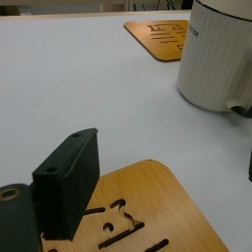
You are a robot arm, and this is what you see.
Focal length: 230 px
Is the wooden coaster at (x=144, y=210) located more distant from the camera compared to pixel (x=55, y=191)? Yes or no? yes
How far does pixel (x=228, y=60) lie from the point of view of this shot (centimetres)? 18.7
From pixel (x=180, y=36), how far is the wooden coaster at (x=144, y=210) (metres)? 0.316
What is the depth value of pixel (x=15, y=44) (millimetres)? 314
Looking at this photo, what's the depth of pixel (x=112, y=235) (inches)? 5.2
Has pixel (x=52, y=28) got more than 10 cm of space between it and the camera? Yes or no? yes
